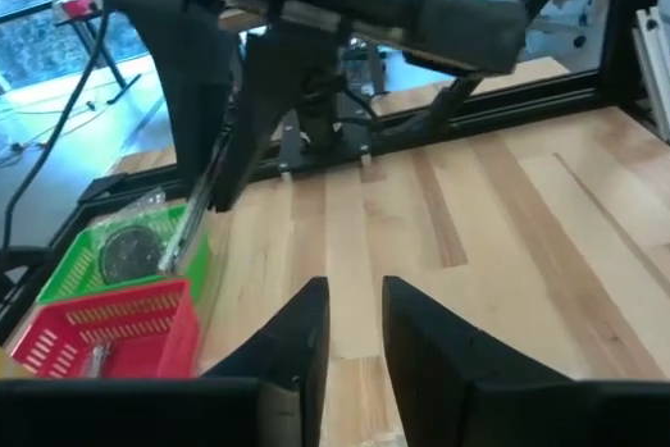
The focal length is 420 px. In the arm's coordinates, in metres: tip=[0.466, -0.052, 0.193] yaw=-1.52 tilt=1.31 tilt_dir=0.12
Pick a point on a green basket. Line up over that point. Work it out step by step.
Green basket: pixel (77, 281)
Going straight down, the gripper lands: below the picture
Gap right in the picture: about -0.321 m
Gap up in the picture: about 0.242 m
Picture right, in the arm's axes = (cos(yaw), sin(yaw)) = (cos(-1.52), sin(-1.52)) = (0.051, -0.999)
Picture up, in the arm's axes = (-sin(yaw), cos(yaw)) = (0.999, 0.051)
Move = gap right * picture right + gap up * picture up = -0.321 * (0.051, -0.999) + 0.242 * (0.999, 0.051) = (0.225, 0.333) m
Goal = tip + move = (0.466, -0.052) + (0.225, 0.333) = (0.691, 0.281) m
Distance to move = sqrt(0.225^2 + 0.333^2) = 0.402 m
Lined up to begin with (within 0.02 m)? 0.402 >= 0.02, so no
